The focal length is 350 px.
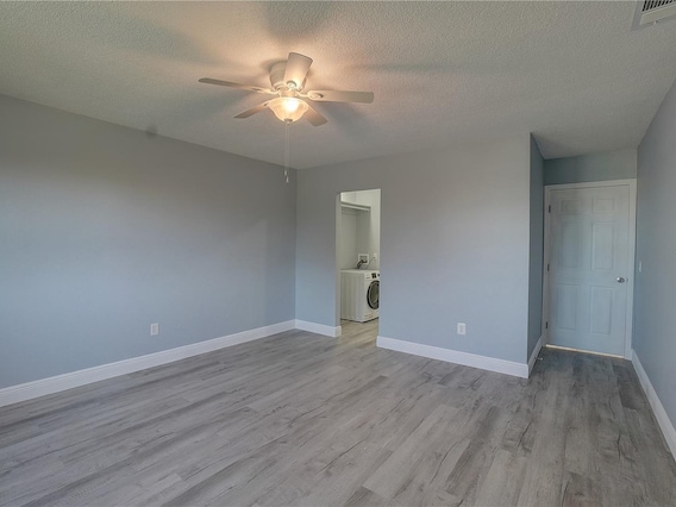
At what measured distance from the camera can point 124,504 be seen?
5.68 feet

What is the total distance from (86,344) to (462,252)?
376 centimetres

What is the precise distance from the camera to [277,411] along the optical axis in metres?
2.73

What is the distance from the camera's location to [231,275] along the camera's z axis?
4374 mm

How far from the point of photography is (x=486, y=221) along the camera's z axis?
362 cm

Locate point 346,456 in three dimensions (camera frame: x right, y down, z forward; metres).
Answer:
(0.05, 1.25, 2.15)

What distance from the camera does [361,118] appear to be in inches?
120

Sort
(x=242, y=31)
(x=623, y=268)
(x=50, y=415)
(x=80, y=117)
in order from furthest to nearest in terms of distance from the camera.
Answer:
(x=623, y=268) → (x=80, y=117) → (x=50, y=415) → (x=242, y=31)

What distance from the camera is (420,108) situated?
9.20ft

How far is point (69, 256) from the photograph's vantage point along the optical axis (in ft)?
9.91

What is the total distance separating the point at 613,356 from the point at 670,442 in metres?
2.22

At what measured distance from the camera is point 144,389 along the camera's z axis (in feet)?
10.1

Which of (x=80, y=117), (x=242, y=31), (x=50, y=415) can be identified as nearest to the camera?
(x=242, y=31)

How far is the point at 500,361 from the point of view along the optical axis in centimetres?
356

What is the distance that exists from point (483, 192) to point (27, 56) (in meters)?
3.77

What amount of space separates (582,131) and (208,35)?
3.34m

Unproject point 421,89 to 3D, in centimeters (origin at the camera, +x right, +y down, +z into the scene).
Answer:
(59, -115, 246)

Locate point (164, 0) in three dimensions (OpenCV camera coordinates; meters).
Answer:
(-0.79, -1.16, 1.59)

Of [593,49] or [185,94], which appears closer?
[593,49]

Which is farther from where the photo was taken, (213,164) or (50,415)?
(213,164)

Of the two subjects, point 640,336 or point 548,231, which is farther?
point 548,231

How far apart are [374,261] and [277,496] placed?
522 cm

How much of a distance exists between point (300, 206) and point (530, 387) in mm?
3664
